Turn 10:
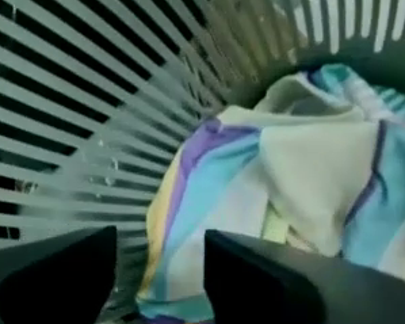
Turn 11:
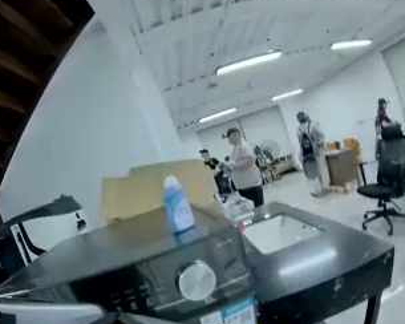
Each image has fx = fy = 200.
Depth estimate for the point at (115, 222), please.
I'd say 30.6 inches.
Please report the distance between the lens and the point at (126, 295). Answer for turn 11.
The camera is 10.2 inches from the point at (126, 295).
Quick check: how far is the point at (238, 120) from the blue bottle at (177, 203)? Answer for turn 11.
About 217.4 inches, straight-line.
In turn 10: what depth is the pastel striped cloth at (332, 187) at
Looks like 4.9 inches.
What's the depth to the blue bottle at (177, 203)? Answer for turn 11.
I'd estimate 15.7 inches.
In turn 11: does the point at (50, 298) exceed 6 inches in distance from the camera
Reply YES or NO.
YES
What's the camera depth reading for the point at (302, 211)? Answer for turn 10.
I'd say 5.4 inches.
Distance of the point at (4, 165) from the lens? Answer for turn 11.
The point at (4, 165) sits about 46.2 inches away.
